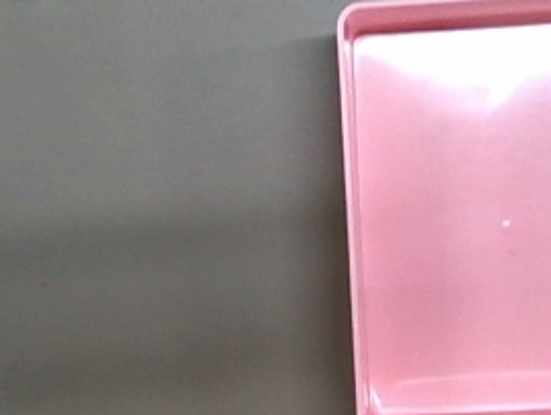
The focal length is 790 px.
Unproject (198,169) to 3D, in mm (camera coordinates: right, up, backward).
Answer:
(-60, 28, -615)

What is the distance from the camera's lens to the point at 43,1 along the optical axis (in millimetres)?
605

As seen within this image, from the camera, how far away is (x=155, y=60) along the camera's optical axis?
1.986 feet

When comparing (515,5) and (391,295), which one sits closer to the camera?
(515,5)

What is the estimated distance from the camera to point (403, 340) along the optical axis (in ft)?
2.042

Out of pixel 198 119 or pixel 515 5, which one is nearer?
pixel 515 5

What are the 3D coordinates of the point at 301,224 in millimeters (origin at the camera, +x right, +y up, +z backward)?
(21, -14, -615)

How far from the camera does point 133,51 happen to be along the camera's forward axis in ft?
1.987

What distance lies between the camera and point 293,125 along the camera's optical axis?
0.604 metres

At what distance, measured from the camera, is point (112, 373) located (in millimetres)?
644

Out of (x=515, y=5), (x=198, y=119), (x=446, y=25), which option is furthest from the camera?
(x=198, y=119)

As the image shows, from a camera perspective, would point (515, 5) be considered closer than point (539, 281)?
Yes

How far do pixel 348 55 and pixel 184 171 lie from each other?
0.534 feet

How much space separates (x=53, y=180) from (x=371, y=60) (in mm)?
262

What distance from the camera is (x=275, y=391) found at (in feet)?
2.087

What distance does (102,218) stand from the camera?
626 millimetres

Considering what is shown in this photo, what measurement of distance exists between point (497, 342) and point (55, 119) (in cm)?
38.8

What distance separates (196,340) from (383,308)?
0.153 metres

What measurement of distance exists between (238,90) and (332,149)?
0.083m

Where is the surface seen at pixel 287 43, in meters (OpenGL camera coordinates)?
(0.009, 0.120, -0.596)

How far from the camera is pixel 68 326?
0.641m

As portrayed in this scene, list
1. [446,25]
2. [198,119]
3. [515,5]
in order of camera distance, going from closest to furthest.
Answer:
[515,5]
[446,25]
[198,119]

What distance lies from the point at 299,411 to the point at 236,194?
0.186 metres
